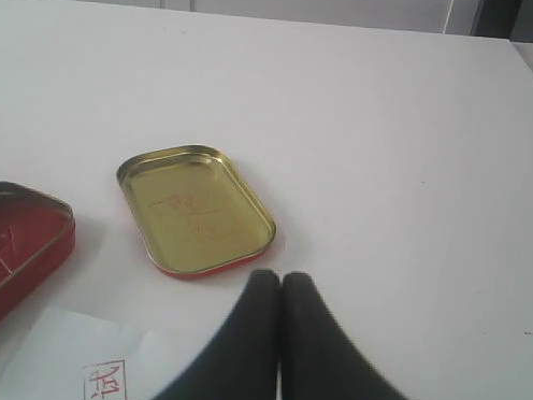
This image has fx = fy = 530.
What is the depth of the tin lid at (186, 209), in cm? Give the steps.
Physical size ≈ 8.9 cm
Edges: (139, 229), (246, 185)
Size in the image = √((246 - 139)² + (229 - 185)²) = 116 px
Distance = focal length × physical size / size in the image = 530 × 8.9 / 116 = 40.7 cm
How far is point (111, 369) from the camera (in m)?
0.291
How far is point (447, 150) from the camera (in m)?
0.486
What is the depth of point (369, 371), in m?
0.074
